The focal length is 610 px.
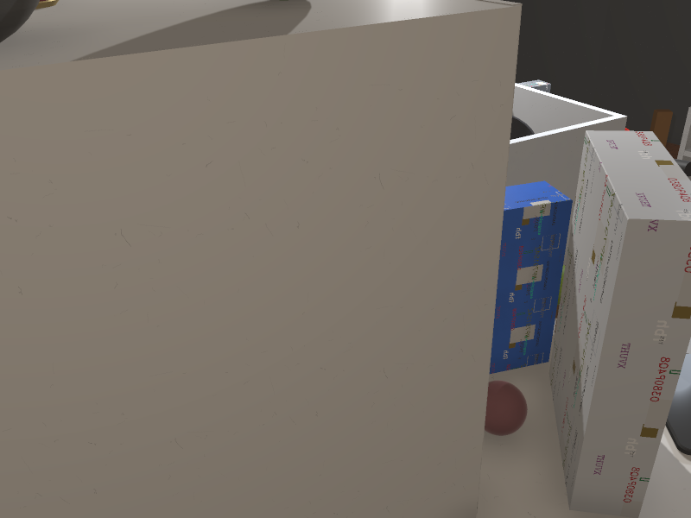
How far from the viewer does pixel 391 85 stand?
0.328 meters

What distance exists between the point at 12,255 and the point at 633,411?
0.457m

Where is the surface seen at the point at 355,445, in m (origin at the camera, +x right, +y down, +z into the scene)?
(0.007, 0.136, 0.444)

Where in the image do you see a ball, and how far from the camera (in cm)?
(504,408), 61.0 cm

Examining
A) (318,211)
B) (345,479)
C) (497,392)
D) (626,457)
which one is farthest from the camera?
(497,392)

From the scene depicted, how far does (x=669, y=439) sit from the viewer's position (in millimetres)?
626

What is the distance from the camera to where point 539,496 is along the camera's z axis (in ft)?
1.880

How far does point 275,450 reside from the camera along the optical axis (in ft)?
1.355

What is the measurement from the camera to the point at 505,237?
0.635 m

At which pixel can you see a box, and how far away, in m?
(621, 319), 0.450 m

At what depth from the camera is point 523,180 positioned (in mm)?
817

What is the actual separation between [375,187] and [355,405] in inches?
6.38

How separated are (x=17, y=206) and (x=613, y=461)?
0.492 m

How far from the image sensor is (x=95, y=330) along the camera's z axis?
0.320 metres

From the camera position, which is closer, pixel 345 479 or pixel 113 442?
pixel 113 442

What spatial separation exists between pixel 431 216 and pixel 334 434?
6.74 inches

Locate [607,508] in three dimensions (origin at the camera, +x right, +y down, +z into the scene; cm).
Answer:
(23.7, 22.6, 54.8)

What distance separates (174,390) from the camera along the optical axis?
0.358 m

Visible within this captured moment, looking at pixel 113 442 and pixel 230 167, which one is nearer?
pixel 230 167
